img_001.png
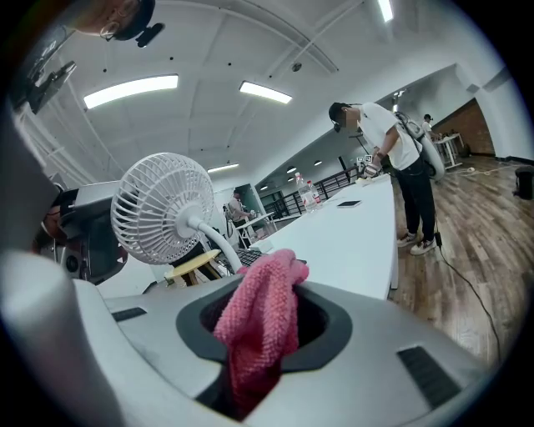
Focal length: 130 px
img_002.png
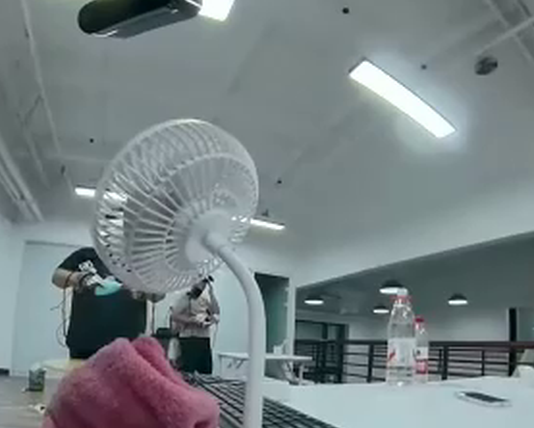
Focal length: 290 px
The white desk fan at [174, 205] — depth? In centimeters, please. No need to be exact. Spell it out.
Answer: twenty centimetres
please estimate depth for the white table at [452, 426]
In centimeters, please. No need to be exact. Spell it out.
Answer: thirty-three centimetres
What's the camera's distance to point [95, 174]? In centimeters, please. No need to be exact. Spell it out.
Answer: four hundred forty-seven centimetres
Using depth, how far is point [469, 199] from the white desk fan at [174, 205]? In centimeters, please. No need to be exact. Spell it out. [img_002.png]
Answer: four hundred one centimetres
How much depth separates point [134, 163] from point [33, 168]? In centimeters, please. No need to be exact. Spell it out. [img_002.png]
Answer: three hundred seventy-one centimetres
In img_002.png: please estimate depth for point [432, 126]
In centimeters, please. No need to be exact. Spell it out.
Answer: two hundred fifty-five centimetres
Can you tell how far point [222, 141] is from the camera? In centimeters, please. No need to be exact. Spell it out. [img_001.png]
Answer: three hundred eighty centimetres
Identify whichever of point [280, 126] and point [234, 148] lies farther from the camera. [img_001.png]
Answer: point [234, 148]
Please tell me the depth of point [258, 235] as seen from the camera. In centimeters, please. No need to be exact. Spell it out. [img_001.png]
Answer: three hundred ninety-eight centimetres
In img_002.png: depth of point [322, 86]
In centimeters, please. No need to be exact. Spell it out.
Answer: three hundred thirty-five centimetres
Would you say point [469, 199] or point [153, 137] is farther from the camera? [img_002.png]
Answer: point [469, 199]
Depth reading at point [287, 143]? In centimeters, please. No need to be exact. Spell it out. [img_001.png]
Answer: three hundred seventy-four centimetres
